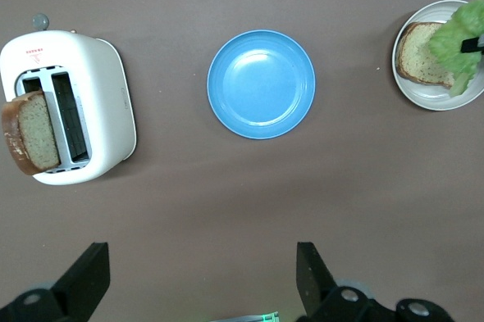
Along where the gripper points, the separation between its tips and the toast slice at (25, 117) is 0.242 metres.
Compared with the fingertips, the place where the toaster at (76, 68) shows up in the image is higher.
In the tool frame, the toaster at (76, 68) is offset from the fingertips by 0.196 metres to the left, 0.122 metres up and 0.288 metres forward.
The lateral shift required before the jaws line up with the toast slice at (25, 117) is 0.242 metres to the left.
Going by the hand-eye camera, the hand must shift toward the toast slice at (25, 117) up.
